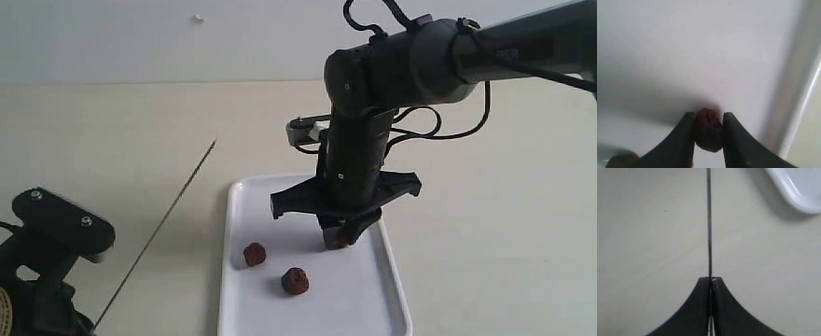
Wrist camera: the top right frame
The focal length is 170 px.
Question: Say the depth of the held date near (x=709, y=134). [inches]
Answer: 4.0 inches

Question: Determine the distance from the held date near (x=709, y=134) to the surface at (x=764, y=63). [inches]
Answer: 2.3 inches

Question: What's the distance from my viewpoint to the surface at (x=816, y=125), in inches?
Answer: 4.9 inches

